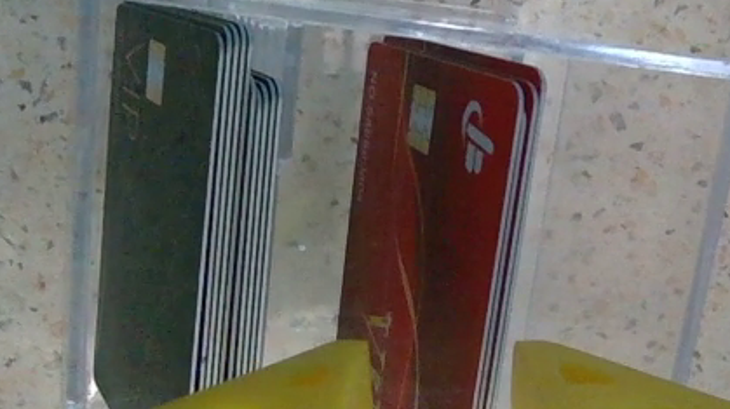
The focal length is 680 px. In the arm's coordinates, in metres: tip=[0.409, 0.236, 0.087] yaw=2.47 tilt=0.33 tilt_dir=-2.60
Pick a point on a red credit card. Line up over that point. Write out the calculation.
Red credit card: pixel (446, 122)
Where the gripper would land: (430, 330)
Offset right in the picture ≈ 0.004 m
Offset up in the picture ≈ 0.032 m
Picture right, in the arm's axes = (cos(yaw), sin(yaw)) = (cos(2.47), sin(2.47)) = (-0.783, 0.622)
Picture up, in the arm's axes = (-sin(yaw), cos(yaw)) = (-0.622, -0.783)
Move = offset right × picture right + offset up × picture up = 0.004 × (-0.783, 0.622) + 0.032 × (-0.622, -0.783) = (-0.023, -0.023) m
Goal = tip + move = (0.409, 0.236) + (-0.023, -0.023) = (0.386, 0.213) m
Length of the move = √((-0.023)² + (-0.023)²) = 0.033 m
Lined up before moving (within 0.02 m)? 0.033 ≥ 0.02, so no
